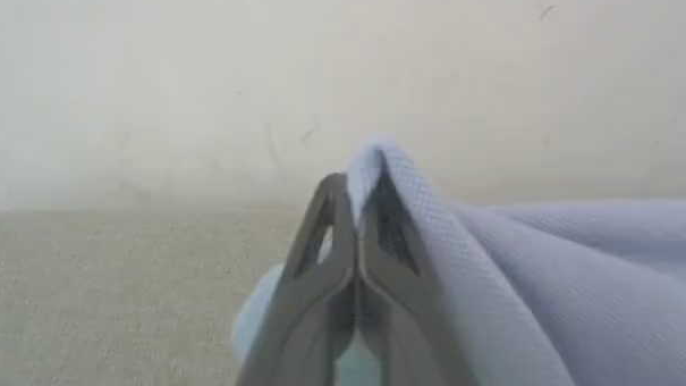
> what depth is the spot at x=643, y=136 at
514 millimeters
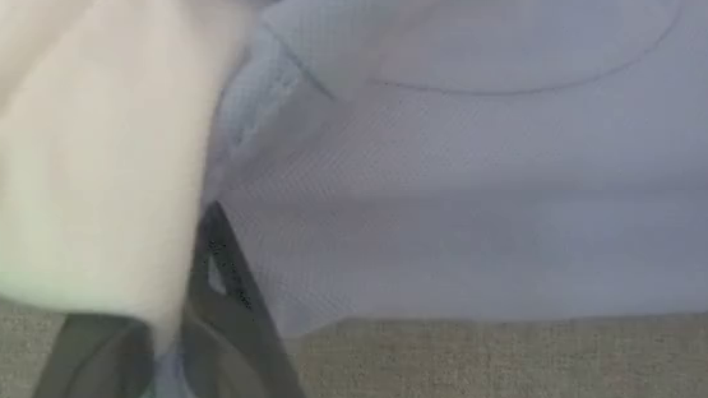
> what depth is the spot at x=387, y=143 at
171 millimeters
